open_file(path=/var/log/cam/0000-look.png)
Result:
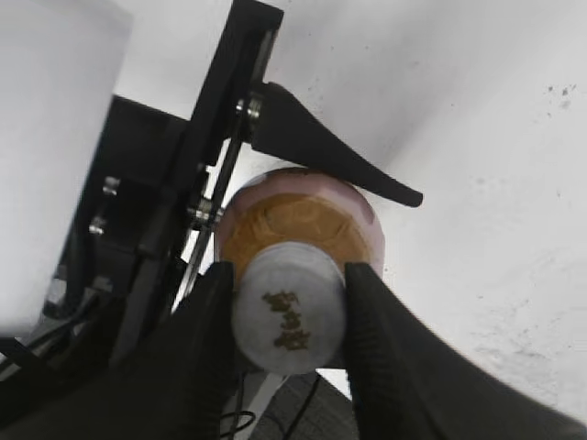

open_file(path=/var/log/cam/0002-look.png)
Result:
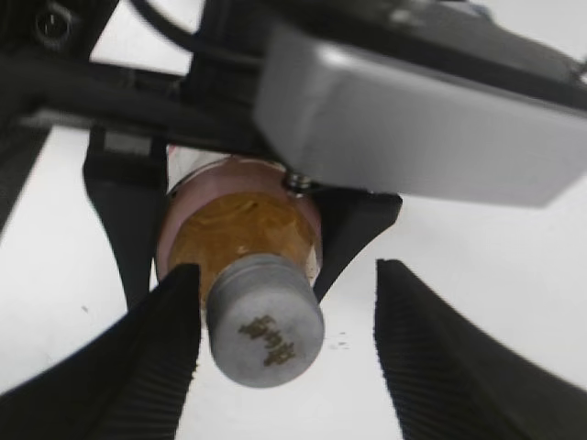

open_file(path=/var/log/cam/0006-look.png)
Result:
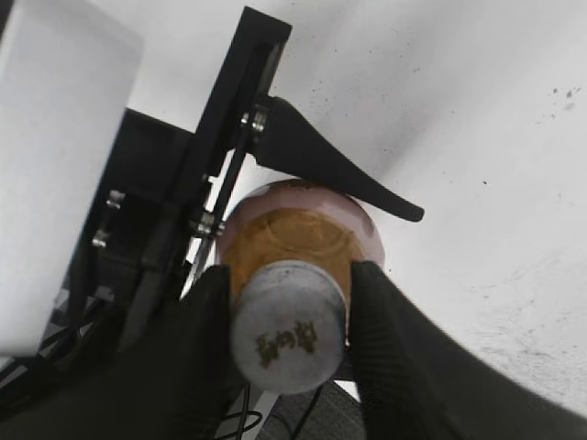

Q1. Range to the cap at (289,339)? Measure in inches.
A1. 4.1

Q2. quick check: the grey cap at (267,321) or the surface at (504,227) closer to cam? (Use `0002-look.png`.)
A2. grey cap at (267,321)

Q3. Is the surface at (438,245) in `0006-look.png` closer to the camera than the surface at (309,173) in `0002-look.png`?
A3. No

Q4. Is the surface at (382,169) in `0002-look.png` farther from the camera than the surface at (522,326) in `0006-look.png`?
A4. No

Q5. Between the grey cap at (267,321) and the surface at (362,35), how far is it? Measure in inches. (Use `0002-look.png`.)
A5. 2.7

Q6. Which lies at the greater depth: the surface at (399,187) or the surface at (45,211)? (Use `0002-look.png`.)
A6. surface at (45,211)

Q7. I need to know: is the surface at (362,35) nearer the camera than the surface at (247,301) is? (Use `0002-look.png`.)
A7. Yes

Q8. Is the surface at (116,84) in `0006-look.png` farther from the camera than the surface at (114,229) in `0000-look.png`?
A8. No

